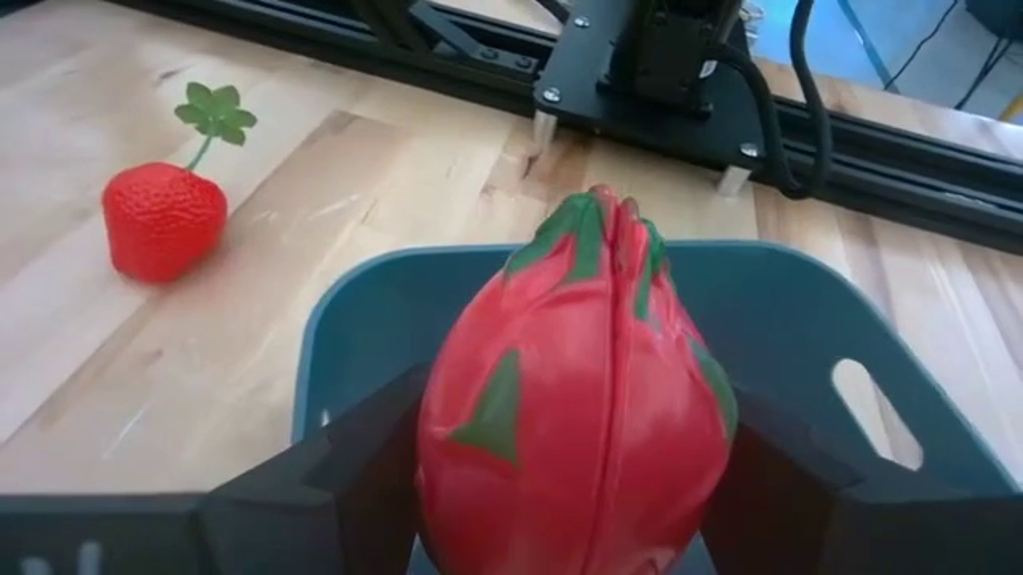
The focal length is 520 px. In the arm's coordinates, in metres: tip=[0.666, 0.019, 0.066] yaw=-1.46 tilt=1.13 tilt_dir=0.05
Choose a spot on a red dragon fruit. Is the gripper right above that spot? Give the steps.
Red dragon fruit: at (577, 398)
Where the gripper would land: (557, 379)
Error right in the image ~ -0.006 m (measured in the arm's xy plane; from this camera angle, the point appears right of the landing spot)
Error up in the image ~ -0.027 m
Image right, in the arm's axes = (cos(yaw), sin(yaw)) = (cos(-1.46), sin(-1.46)) = (0.111, -0.994)
Image up, in the arm's axes = (-sin(yaw), cos(yaw)) = (0.994, 0.111)
Move = error right * image right + error up * image up = -0.006 * (0.111, -0.994) + (-0.027) * (0.994, 0.111) = (-0.028, 0.003) m
New position = tip + move = (0.666, 0.019) + (-0.028, 0.003) = (0.638, 0.022) m
Length of the move = sqrt((-0.028)**2 + 0.003**2) = 0.028 m
Lined up (within 0.02 m)? 0.028 >= 0.02, so no
